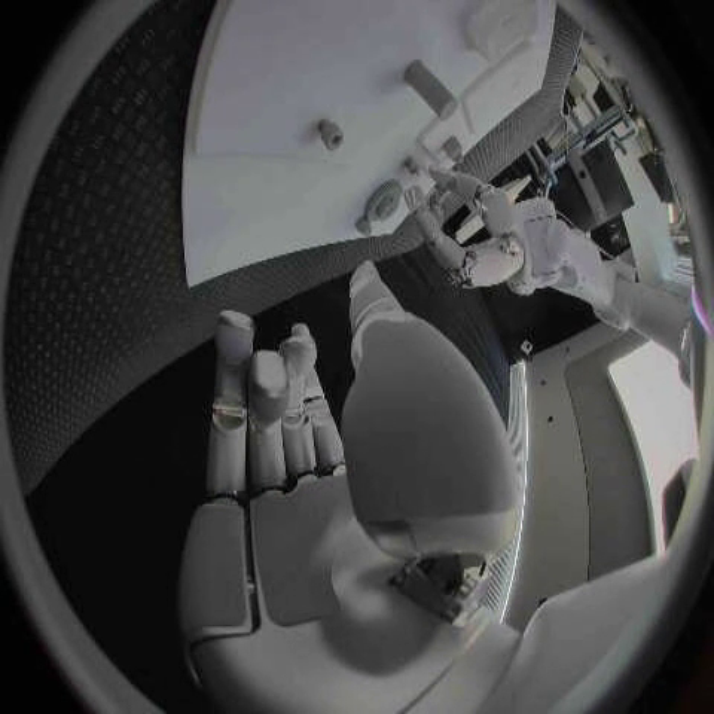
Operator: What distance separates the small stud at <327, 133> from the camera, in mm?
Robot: 93 mm
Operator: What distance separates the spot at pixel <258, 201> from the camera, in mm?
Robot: 127 mm
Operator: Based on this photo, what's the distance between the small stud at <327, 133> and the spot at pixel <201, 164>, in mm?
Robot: 75 mm
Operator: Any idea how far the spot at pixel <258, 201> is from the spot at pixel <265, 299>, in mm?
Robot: 181 mm
